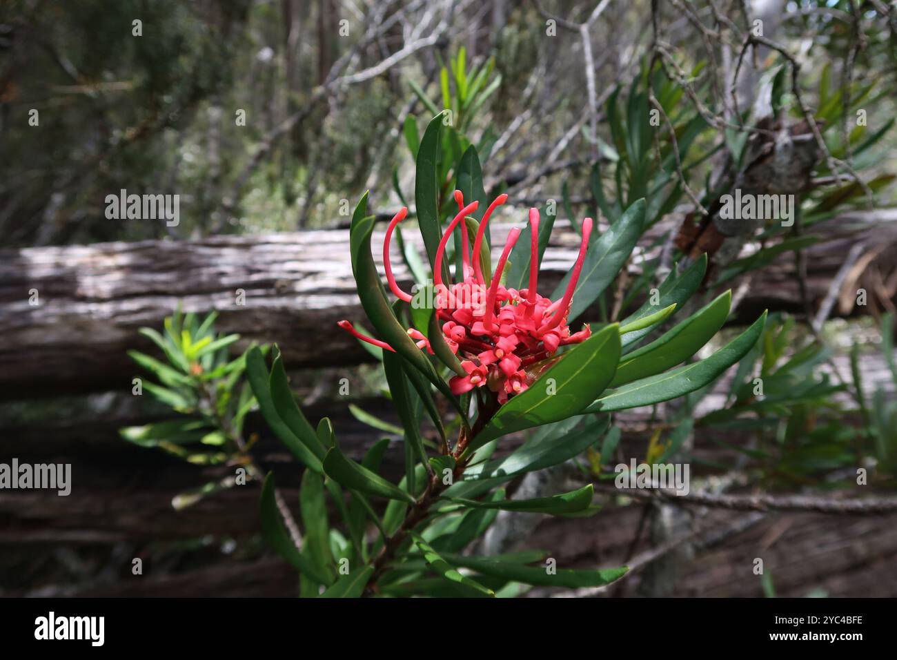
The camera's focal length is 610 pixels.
distance from the red flower head at [493, 311] to the tubular red floret at [573, 280] is roughly 0.7 inches
The distance between the lens and the narrow lanceolate leaf at [379, 300] is 4.4 inches.
The z-distance from the camera to the tubular red floret at [573, 280] is 4.8 inches.
